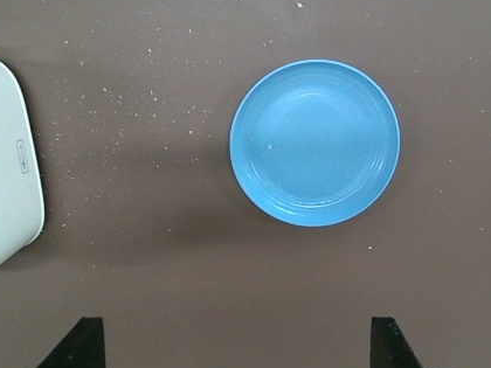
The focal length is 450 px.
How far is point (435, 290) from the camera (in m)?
0.598
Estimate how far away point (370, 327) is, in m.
0.606
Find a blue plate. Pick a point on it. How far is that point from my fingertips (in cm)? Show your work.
Where the fingertips would meet: at (239, 326), depth ≈ 16.4 cm
Blue plate: at (315, 132), depth ≈ 54.0 cm
Ahead = object depth - fingertip depth = 54.0 - 16.4 = 37.6 cm
Right of the fingertips ≈ 6.6 cm
Down from the fingertips ≈ -9.0 cm
Straight-line distance = √(ahead² + right² + down²) = √(37.6² + 6.6² + (-9.0)²) = 39.2 cm
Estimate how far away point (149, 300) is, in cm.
58.6
